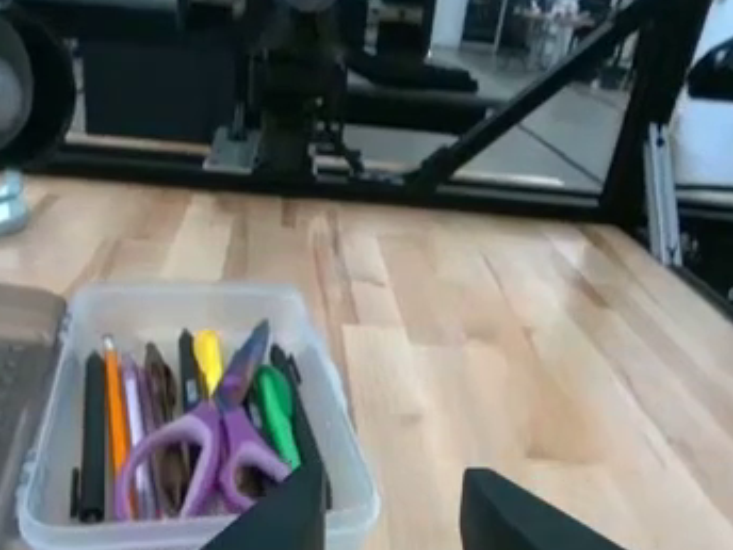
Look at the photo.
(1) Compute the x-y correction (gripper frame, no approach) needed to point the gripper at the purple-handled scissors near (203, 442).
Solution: left by 68 mm, then down by 78 mm
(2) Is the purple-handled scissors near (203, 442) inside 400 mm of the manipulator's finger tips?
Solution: yep
